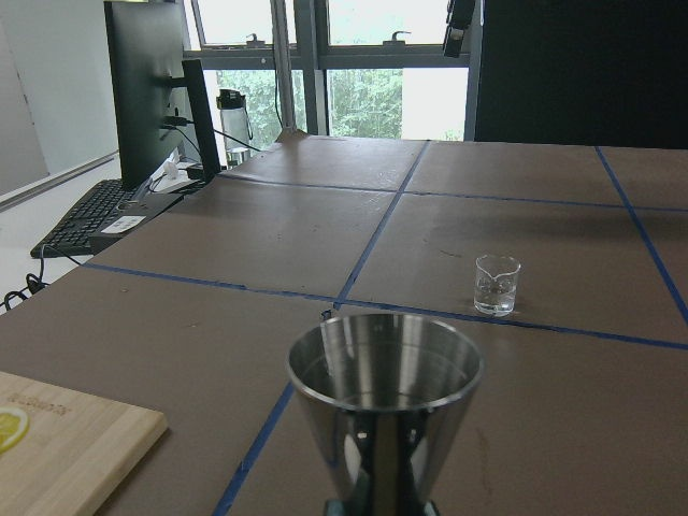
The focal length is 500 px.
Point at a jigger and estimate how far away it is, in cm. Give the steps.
Pixel: (385, 441)
Opposite edges: (306, 414), (462, 414)
Apparent span = 462 − 306 = 156 px
Actual span ≈ 5.3 cm
Depth = focal length × actual span ÷ apparent span = 500 × 5.3 ÷ 156 = 17.0 cm
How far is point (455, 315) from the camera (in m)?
0.588
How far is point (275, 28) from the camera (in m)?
1.257
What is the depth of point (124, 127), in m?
0.869
